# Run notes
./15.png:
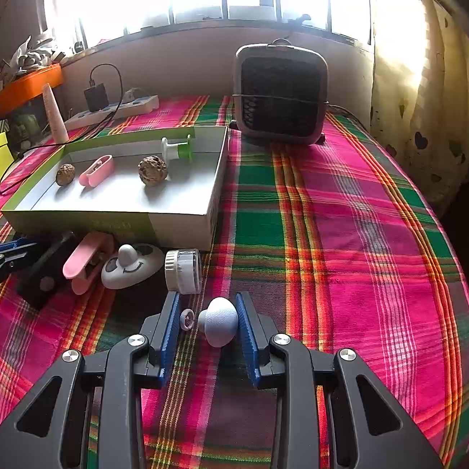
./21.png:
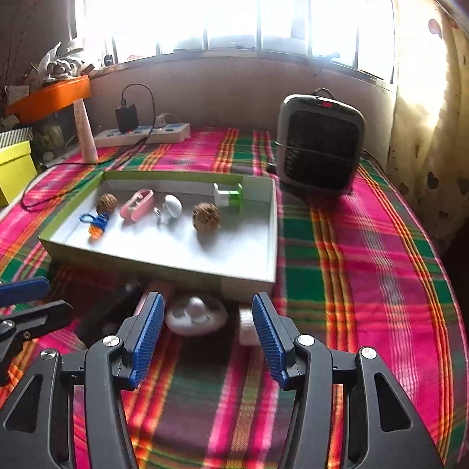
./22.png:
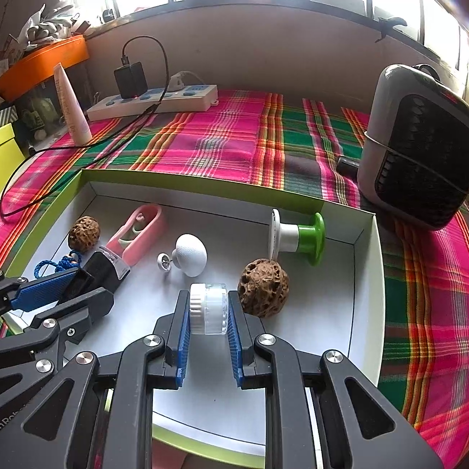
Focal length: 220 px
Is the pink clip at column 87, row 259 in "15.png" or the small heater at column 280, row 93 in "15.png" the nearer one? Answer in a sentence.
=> Of the pink clip at column 87, row 259 in "15.png" and the small heater at column 280, row 93 in "15.png", the lower depth value goes to the pink clip.
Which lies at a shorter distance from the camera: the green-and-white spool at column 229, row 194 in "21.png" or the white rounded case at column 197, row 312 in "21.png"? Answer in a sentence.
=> Of the green-and-white spool at column 229, row 194 in "21.png" and the white rounded case at column 197, row 312 in "21.png", the one in front from the camera's view is the white rounded case.
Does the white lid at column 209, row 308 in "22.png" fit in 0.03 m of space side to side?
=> yes
